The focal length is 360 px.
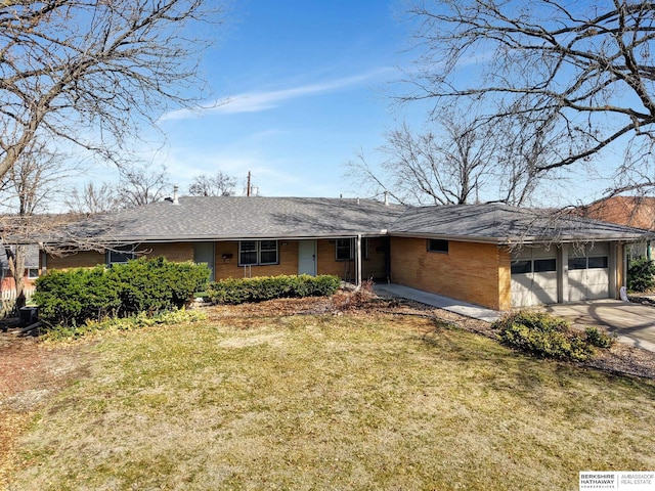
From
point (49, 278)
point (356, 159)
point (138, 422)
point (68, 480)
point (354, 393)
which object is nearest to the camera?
point (68, 480)

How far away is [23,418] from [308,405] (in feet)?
12.7

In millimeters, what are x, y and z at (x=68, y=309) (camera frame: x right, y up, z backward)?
(-6261, -1544, -8750)

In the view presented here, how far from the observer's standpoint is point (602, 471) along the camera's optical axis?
385cm

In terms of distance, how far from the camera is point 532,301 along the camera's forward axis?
39.8ft

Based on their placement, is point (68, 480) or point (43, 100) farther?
point (43, 100)

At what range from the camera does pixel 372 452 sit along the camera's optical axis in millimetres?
4156

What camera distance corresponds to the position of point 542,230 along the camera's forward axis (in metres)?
11.1

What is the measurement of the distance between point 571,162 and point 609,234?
297 centimetres

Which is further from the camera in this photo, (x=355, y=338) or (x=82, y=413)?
(x=355, y=338)

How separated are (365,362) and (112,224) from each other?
10.3m

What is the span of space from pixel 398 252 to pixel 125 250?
35.8 feet

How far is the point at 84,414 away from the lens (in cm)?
507

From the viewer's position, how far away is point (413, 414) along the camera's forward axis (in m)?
5.04

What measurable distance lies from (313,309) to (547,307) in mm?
7689

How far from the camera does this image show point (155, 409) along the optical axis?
5227 mm

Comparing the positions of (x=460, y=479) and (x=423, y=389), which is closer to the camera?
(x=460, y=479)

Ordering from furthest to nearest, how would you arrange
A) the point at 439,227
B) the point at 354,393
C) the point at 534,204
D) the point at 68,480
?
1. the point at 534,204
2. the point at 439,227
3. the point at 354,393
4. the point at 68,480

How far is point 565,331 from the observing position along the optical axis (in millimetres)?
8180

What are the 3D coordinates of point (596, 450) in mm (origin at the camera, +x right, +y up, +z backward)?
(3111, -2377, -4199)

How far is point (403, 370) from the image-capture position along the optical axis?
664 cm

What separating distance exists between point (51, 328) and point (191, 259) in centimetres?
508

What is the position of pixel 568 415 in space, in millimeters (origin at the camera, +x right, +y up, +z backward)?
(3329, -2354, -5008)
